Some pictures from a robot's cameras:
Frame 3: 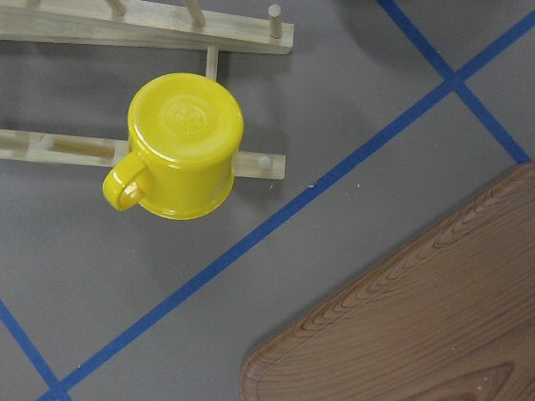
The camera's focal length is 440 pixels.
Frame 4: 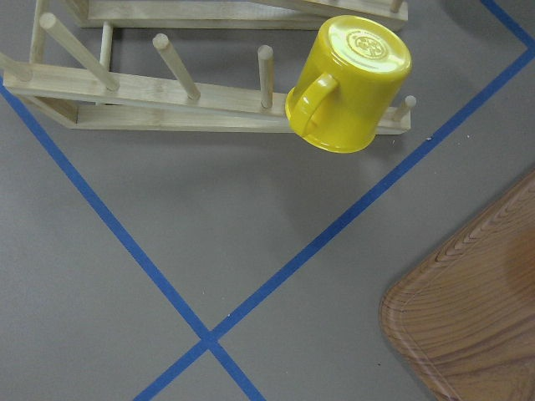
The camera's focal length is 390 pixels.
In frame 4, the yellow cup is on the right.
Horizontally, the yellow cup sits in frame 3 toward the left.
